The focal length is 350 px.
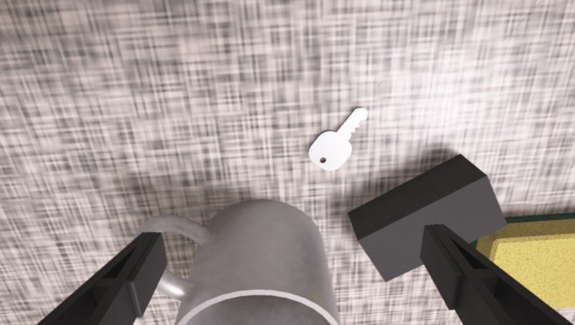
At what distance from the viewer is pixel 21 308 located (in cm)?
25.1

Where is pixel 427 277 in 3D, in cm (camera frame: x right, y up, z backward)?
(10.3, -8.5, -25.6)

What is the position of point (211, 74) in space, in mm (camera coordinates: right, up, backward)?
(-40, 47, -186)

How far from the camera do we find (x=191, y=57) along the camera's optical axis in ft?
0.597

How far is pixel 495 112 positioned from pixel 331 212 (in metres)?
0.114

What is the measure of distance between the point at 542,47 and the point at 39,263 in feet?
1.099

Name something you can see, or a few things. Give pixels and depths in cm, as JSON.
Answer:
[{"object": "block", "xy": [421, 205], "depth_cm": 19.6}, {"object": "key", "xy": [335, 142], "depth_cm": 20.3}, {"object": "sponge", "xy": [536, 254], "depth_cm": 21.9}, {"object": "mug", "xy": [251, 265], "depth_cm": 16.6}]

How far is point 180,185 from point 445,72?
168 mm

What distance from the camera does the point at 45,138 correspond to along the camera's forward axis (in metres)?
0.197

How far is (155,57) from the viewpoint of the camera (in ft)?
0.594

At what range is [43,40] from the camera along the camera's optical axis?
0.575ft

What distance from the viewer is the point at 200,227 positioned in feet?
0.672

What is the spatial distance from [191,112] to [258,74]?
43 mm

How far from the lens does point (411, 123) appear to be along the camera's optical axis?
203mm

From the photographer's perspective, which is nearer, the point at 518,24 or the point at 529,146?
the point at 518,24

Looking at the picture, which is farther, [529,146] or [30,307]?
[30,307]

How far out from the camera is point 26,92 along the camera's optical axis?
186 mm
